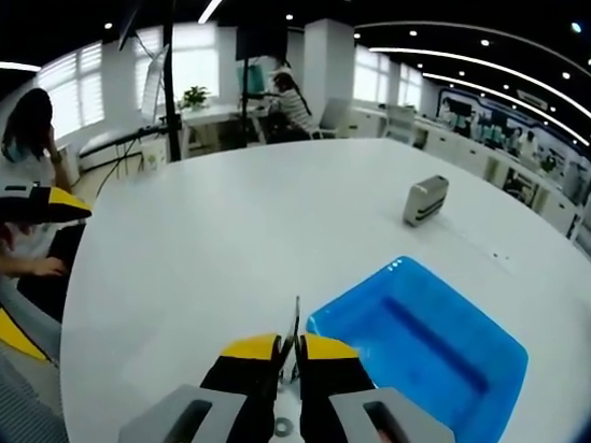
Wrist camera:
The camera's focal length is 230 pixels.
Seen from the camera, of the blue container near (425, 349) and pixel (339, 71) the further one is pixel (339, 71).
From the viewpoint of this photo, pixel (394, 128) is 2.55 m away.
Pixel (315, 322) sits 0.14 m from the camera.
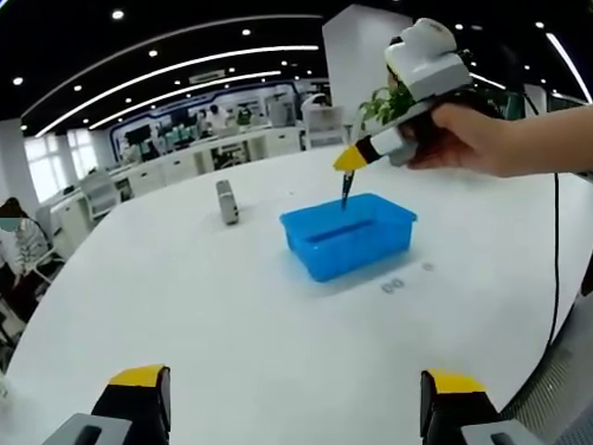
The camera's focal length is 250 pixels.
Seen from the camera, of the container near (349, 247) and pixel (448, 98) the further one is the container near (349, 247).
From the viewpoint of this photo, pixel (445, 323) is 0.21 m away.
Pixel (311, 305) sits 0.27 m from the camera.
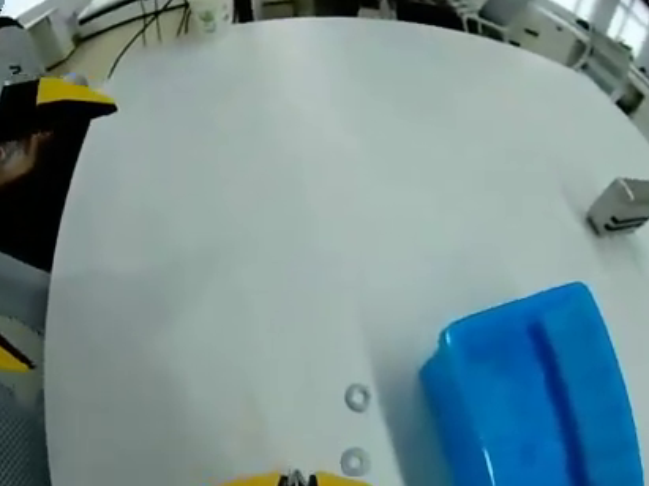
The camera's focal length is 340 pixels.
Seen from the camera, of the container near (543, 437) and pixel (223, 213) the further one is pixel (223, 213).
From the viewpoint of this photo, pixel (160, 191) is 0.24 m away.
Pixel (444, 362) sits 0.14 m from the camera.
